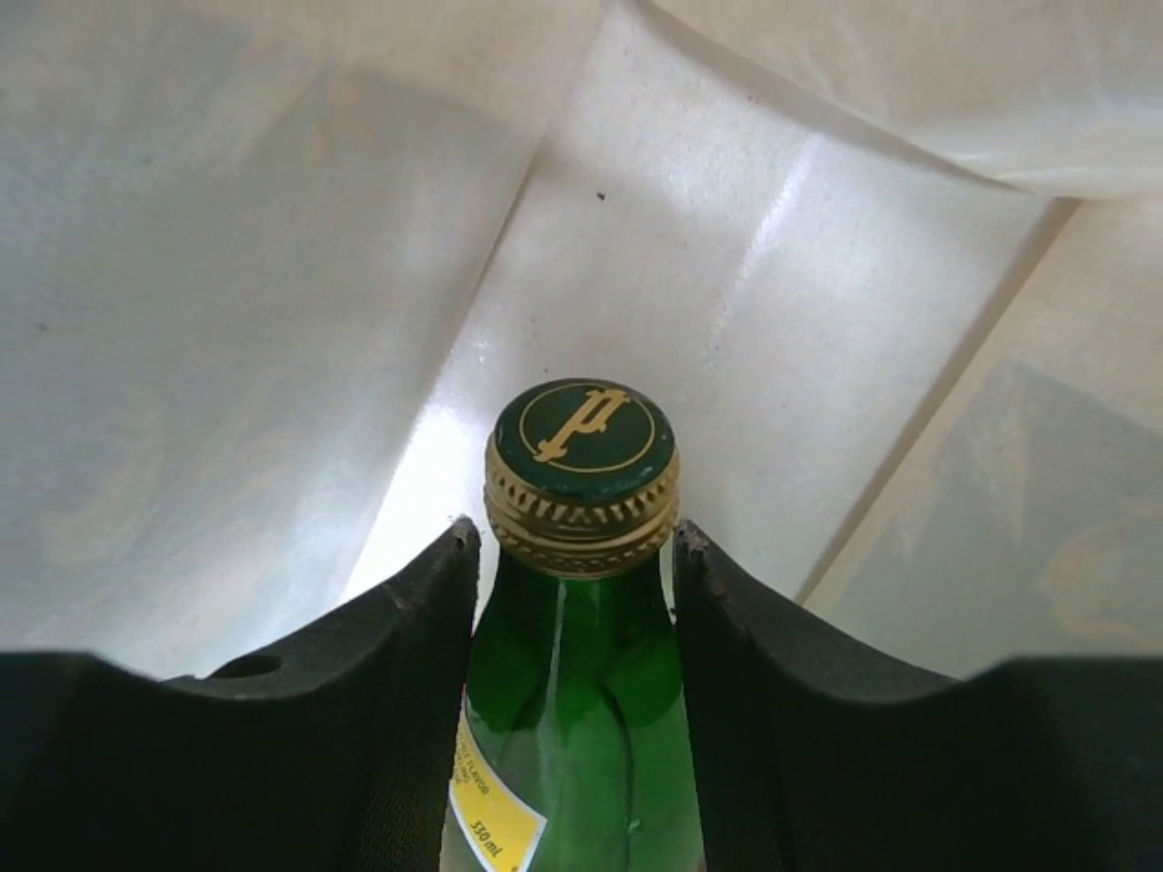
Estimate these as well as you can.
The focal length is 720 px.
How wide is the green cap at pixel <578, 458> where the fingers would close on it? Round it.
3 centimetres

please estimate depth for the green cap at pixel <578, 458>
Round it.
11 centimetres

